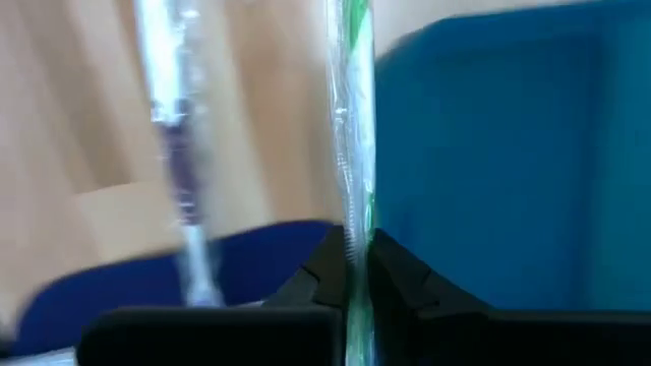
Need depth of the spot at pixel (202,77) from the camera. About 5.9 inches.
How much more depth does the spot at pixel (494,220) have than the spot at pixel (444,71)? About 1.5 inches.
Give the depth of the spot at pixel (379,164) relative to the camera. About 7.2 inches.
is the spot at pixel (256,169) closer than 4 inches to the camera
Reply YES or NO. NO.
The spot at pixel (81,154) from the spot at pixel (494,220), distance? About 9.2 inches.
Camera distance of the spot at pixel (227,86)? About 6.1 inches.
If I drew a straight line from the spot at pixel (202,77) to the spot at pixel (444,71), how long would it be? About 4.9 inches.
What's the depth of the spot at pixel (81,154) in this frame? About 5.8 inches.
